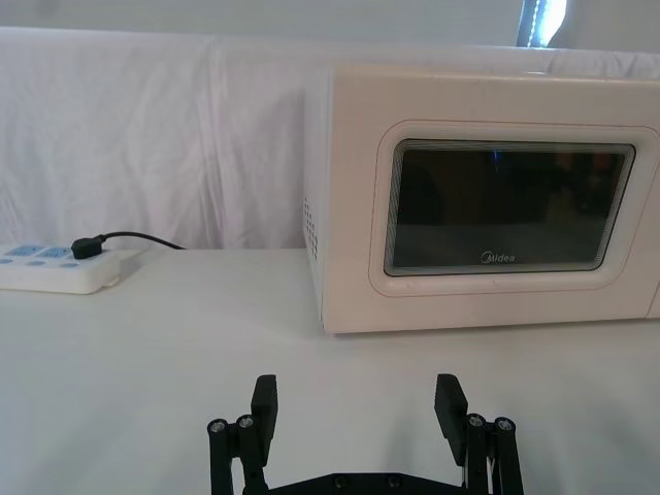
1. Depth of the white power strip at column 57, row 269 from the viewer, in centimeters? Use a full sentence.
The distance from the camera to the white power strip at column 57, row 269 is 47.3 cm.
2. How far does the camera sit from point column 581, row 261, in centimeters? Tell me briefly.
Point column 581, row 261 is at a depth of 40.6 cm.
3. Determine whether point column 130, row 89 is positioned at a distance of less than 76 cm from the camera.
yes
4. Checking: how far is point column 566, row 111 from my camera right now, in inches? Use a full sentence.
The range from the camera to point column 566, row 111 is 13.2 in.
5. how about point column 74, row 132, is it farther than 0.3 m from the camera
yes
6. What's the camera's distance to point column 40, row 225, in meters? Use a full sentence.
Point column 40, row 225 lies at roughly 0.641 m from the camera.
